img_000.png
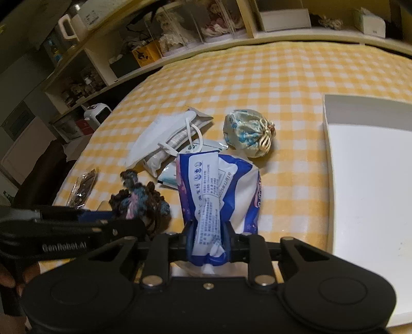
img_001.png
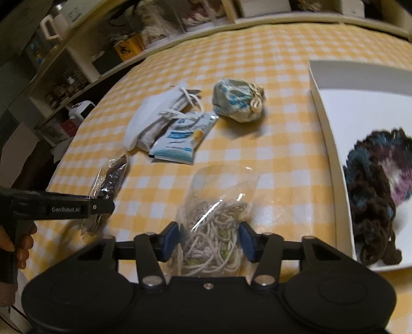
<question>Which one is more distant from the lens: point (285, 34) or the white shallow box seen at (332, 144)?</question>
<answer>point (285, 34)</answer>
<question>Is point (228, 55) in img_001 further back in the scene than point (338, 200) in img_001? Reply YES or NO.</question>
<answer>YES</answer>
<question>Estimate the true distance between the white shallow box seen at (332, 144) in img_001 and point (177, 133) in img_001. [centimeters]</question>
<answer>20.7 centimetres</answer>
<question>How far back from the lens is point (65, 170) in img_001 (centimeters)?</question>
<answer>34.1 centimetres</answer>
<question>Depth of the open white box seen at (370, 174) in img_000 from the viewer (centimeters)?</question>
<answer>17.5 centimetres</answer>
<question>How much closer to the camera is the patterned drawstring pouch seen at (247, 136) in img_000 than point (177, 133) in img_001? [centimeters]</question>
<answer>5.1 centimetres</answer>
